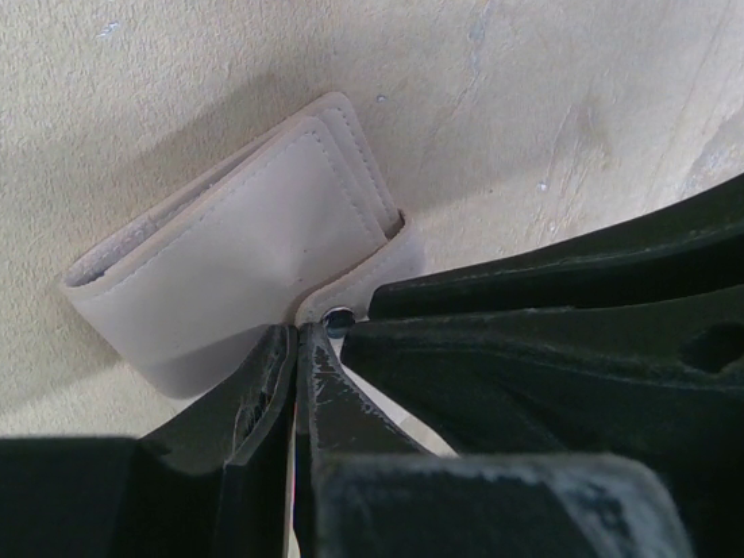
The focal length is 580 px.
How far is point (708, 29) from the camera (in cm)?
22.1
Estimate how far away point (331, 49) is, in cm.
14.6
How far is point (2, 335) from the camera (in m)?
0.132
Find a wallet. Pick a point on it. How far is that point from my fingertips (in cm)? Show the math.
Where the fingertips would meet: pixel (298, 337), depth: about 14.8 cm
Wallet: pixel (274, 243), depth: about 13.9 cm
Ahead = object depth - fingertip depth = 13.9 - 14.8 = -0.9 cm
Right of the fingertips: about -0.5 cm
Down from the fingertips: about -2.4 cm
Straight-line distance = sqrt(ahead^2 + right^2 + down^2) = sqrt((-0.9)^2 + (-0.5)^2 + (-2.4)^2) = 2.6 cm
